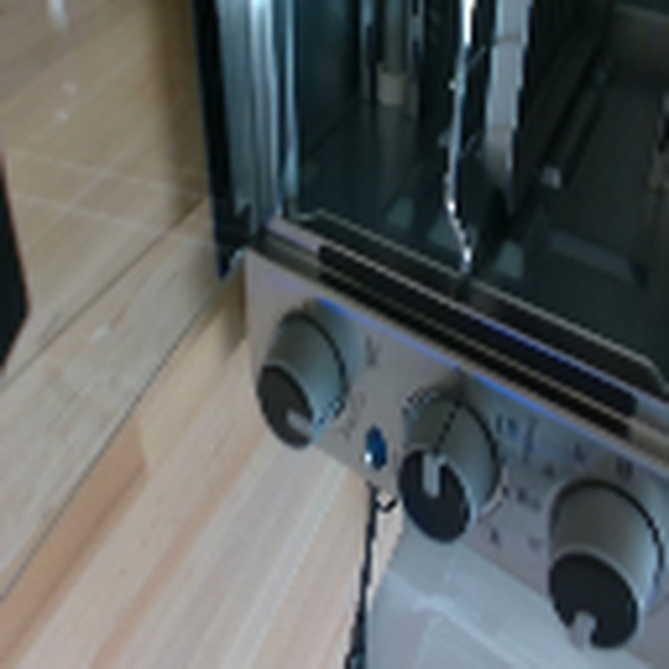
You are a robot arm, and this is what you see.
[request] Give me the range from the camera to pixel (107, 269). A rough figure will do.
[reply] 24 cm
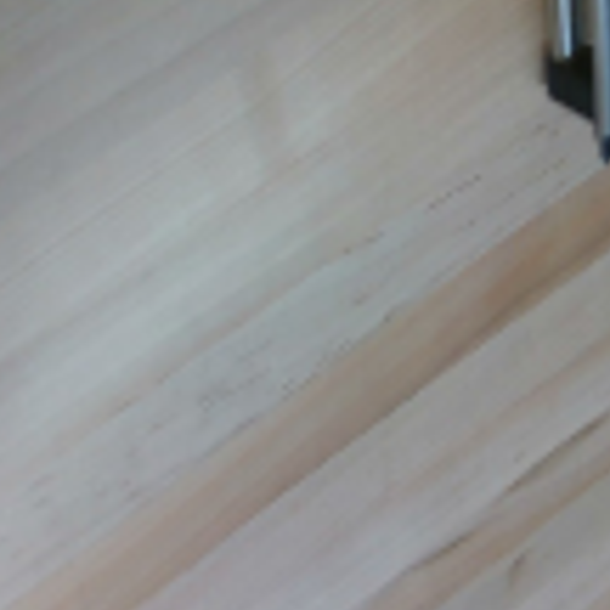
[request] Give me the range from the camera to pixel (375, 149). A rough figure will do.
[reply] 27 cm
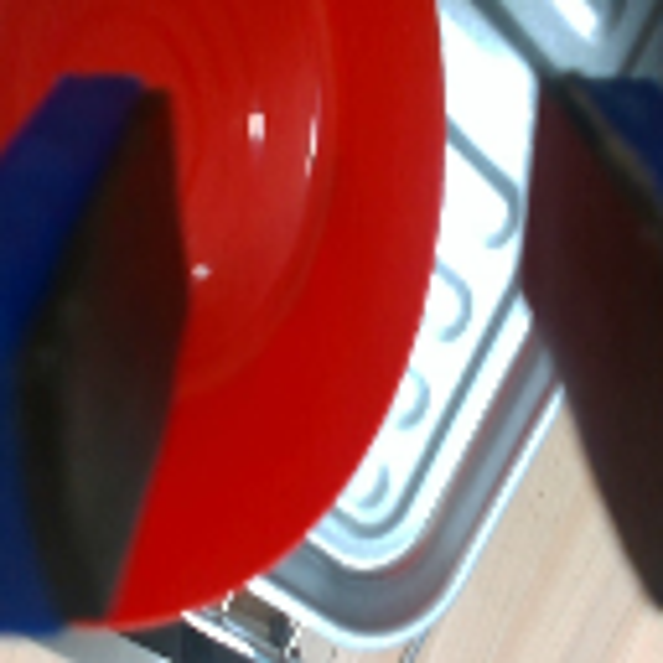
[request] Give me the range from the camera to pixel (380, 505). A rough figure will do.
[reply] 29 cm
